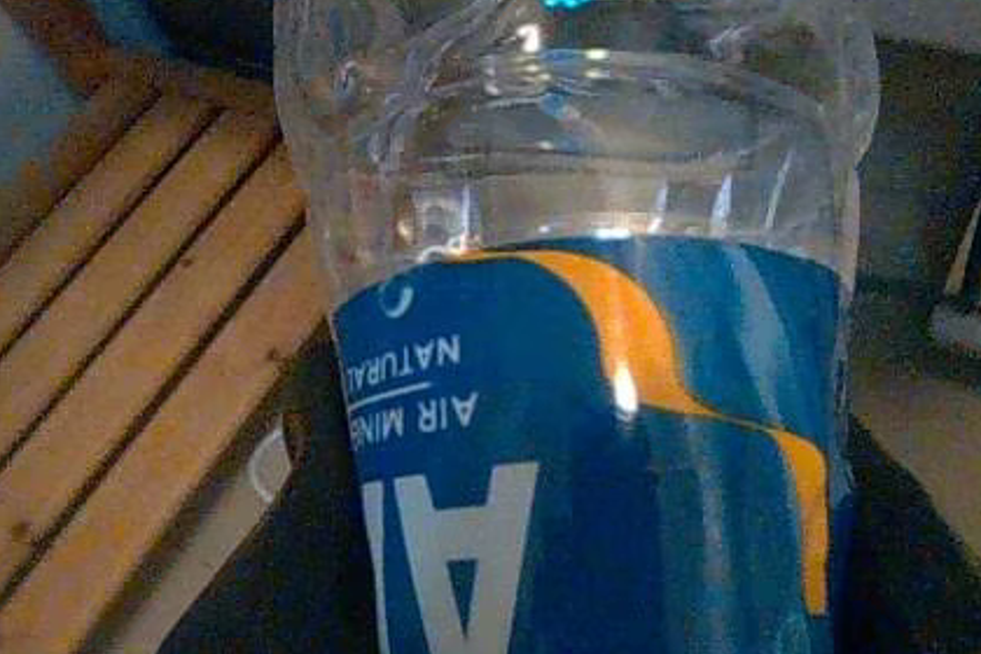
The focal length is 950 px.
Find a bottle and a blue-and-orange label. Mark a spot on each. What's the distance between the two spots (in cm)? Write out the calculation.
Bottle: at (578, 59), depth ≈ 6.8 cm
Blue-and-orange label: at (594, 421), depth ≈ 5.8 cm
Difference in the image plane ≈ 2.5 cm
Depth difference = 6.8 - 5.8 = 1.0 cm
Distance = sqrt(difference in the image plane^2 + depth difference^2) = sqrt(2.5^2 + 1.0^2) = 2.7 cm
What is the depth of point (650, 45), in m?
0.069
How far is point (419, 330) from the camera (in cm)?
6.3
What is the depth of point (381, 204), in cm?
7.0
